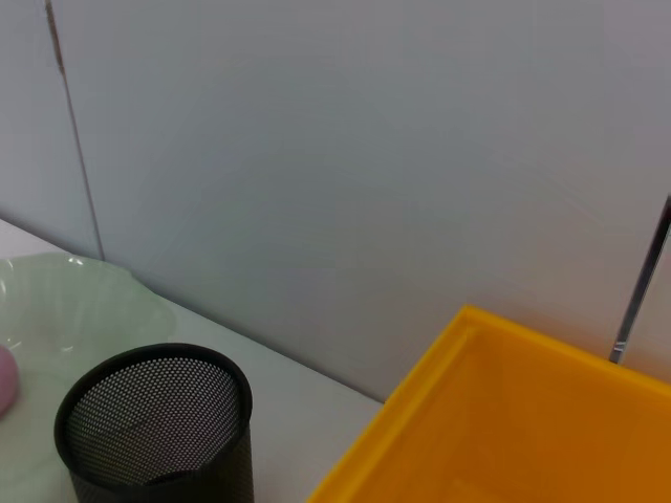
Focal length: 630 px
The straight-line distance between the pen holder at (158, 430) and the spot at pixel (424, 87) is 0.22 m.
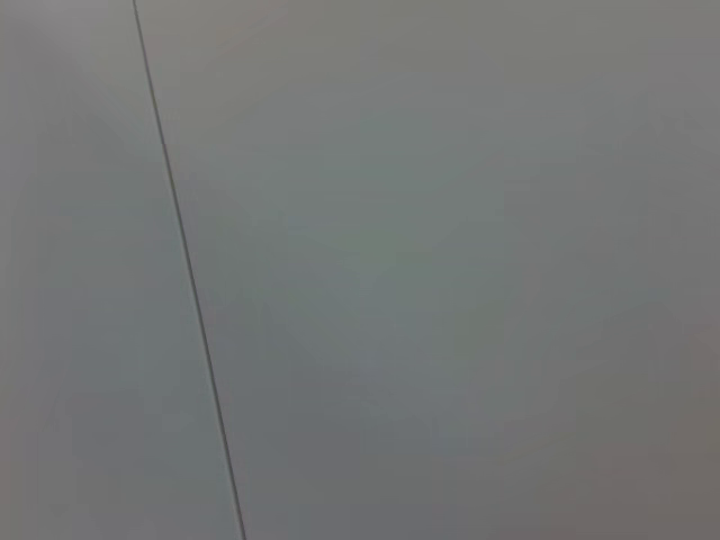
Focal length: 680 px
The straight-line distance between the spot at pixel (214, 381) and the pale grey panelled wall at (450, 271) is 0.20 m.
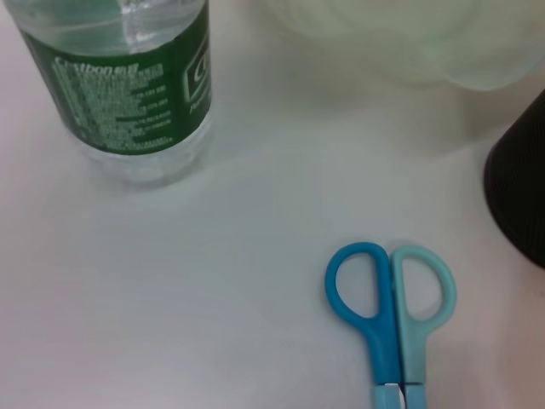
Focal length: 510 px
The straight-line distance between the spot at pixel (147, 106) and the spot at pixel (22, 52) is 0.11 m.
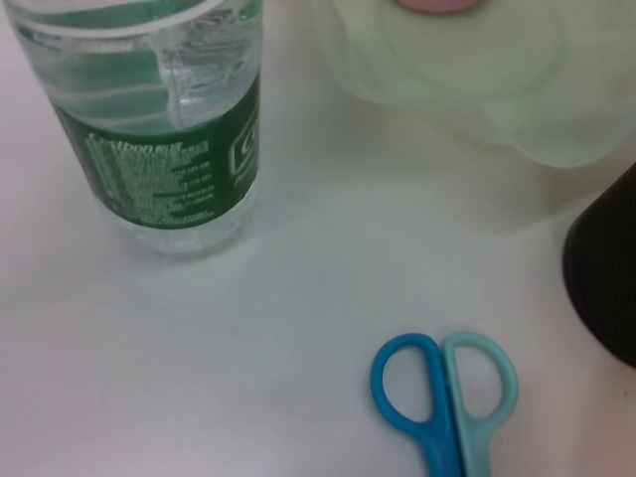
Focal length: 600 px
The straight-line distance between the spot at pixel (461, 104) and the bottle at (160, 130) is 0.15 m.
